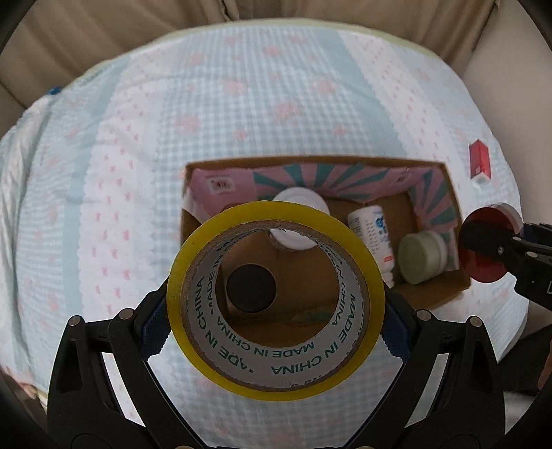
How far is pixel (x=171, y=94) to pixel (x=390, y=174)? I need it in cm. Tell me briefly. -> My estimate is 37.8 cm.
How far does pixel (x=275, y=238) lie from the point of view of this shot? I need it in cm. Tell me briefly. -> The camera is 20.5 cm from pixel (x=275, y=238).
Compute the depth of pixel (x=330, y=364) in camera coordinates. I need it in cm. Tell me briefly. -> Around 8.0 cm.
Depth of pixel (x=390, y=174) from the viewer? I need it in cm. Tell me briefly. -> The depth is 20.6 cm.
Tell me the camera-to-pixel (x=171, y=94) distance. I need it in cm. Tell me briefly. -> Close to 30.8 cm.
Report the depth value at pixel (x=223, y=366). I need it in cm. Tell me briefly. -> I'd say 7.9 cm.
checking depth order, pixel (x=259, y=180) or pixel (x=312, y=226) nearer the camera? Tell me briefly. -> That would be pixel (x=312, y=226).
